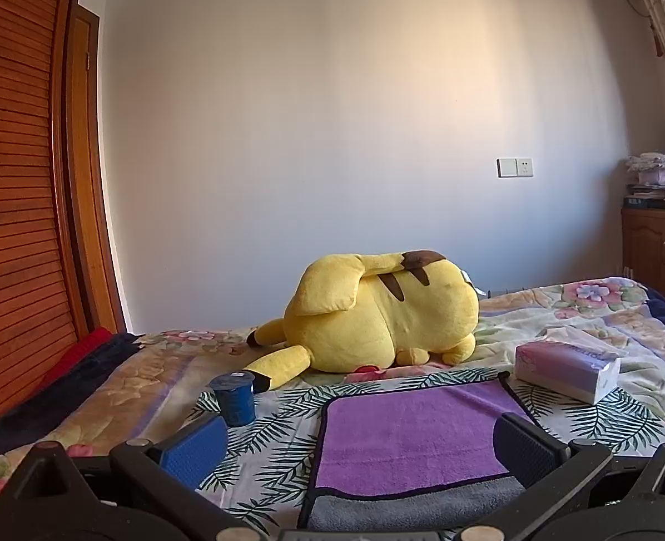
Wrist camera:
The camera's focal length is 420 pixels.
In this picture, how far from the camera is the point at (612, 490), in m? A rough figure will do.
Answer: 0.07m.
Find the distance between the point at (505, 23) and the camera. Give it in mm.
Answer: 1612mm.
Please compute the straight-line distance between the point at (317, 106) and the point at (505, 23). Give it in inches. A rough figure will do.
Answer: 40in.
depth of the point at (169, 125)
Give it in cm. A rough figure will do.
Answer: 177cm.
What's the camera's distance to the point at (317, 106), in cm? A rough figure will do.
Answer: 173cm.
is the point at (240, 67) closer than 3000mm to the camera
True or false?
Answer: True.
